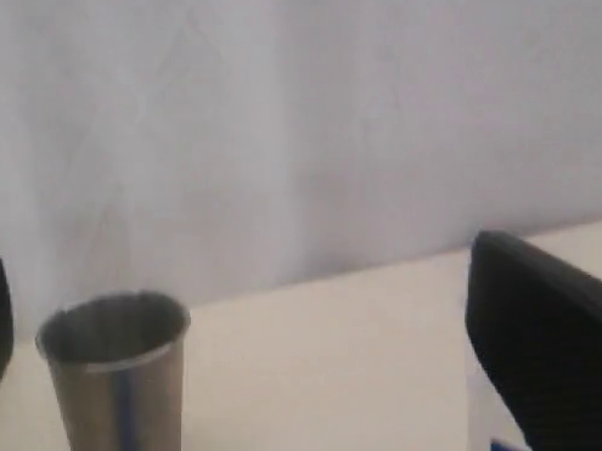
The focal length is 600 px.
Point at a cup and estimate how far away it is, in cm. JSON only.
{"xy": [111, 350], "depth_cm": 38.9}
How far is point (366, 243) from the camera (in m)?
0.689
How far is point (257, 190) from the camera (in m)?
0.623
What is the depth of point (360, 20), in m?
0.608
